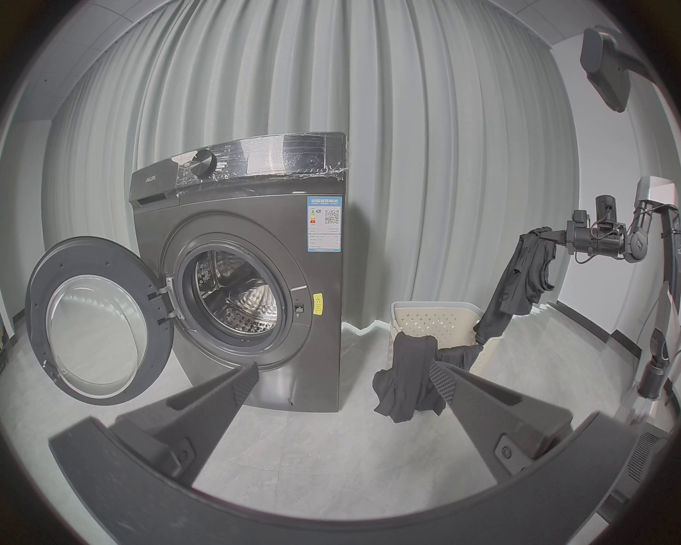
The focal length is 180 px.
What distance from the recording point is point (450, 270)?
1.02 meters

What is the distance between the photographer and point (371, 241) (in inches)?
35.24

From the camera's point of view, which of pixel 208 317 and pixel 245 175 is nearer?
pixel 245 175

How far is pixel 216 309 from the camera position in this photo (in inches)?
25.06

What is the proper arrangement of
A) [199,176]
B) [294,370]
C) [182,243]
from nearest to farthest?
[199,176] → [182,243] → [294,370]

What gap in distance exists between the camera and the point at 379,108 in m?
0.68

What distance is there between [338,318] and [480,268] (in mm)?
1091

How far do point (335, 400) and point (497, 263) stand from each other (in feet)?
4.32

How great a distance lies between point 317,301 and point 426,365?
14.10 inches

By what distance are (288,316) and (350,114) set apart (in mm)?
973

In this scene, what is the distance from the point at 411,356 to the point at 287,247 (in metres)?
0.43

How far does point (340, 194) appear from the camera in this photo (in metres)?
0.34

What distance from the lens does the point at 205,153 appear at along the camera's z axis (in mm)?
287

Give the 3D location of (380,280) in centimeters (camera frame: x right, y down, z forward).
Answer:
(22.5, 4.3, 102.8)

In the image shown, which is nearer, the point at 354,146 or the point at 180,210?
the point at 180,210

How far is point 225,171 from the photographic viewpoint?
30.6 centimetres

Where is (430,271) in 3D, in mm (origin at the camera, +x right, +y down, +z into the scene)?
(518, -6, 997)

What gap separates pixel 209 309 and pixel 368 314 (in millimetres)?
810

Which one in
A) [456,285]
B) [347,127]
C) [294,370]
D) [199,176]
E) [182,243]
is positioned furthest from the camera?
[456,285]

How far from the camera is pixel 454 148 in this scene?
0.74m

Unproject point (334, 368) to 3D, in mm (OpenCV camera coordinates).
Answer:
(-16, 274, 488)

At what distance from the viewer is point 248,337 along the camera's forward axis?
0.53m

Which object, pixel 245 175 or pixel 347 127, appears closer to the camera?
pixel 245 175
